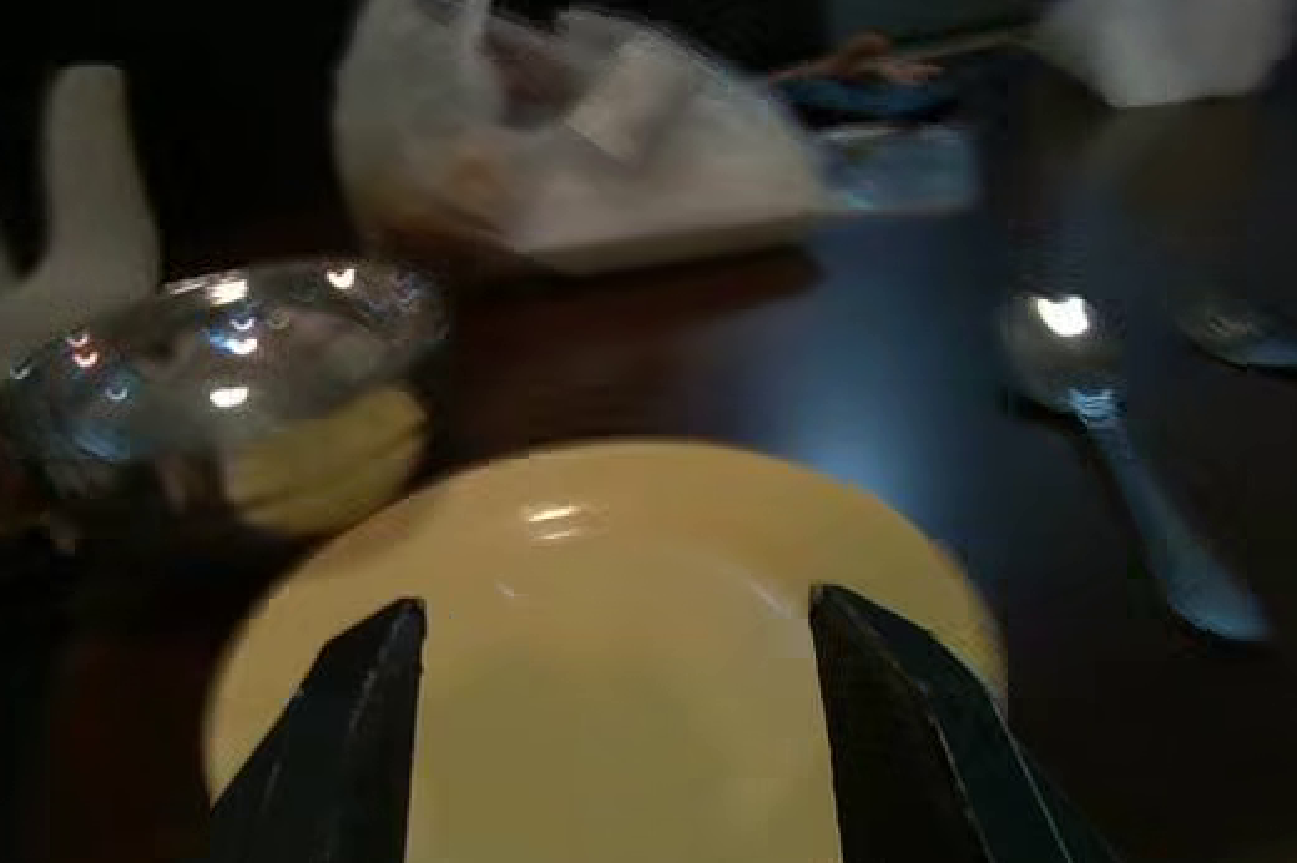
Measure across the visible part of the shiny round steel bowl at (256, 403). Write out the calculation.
Physical span ≈ 15.3 cm
Endpoints: (9, 424), (434, 388)
Span in pixels = √((434 − 9)² + (424 − 388)²) = 427 px
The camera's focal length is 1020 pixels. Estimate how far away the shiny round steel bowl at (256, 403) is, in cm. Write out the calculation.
Depth = focal length × physical span / span in pixels = 1020 × 15.3 / 427 = 36.5 cm
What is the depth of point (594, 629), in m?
0.317
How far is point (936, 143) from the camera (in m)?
0.665
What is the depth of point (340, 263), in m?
0.449
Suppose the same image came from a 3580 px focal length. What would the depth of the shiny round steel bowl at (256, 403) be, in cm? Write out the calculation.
Depth = focal length × physical span / span in pixels = 3580 × 15.3 / 427 = 128.3 cm
